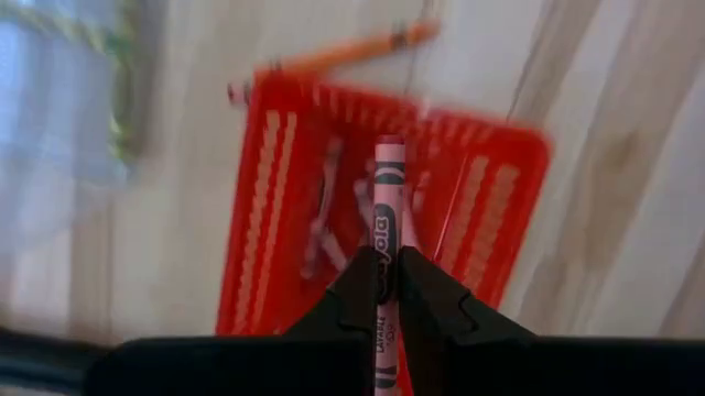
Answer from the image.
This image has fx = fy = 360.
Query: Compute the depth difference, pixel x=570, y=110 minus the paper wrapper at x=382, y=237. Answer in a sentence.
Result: How much farther pixel x=570, y=110 is than the paper wrapper at x=382, y=237 from the camera: 8.8cm.
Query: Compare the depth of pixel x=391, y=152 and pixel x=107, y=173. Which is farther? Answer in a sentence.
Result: Between pixel x=391, y=152 and pixel x=107, y=173, the one lying at greater depth is pixel x=107, y=173.
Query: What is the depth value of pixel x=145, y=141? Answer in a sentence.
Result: Measured from the camera, pixel x=145, y=141 is 18.6cm away.
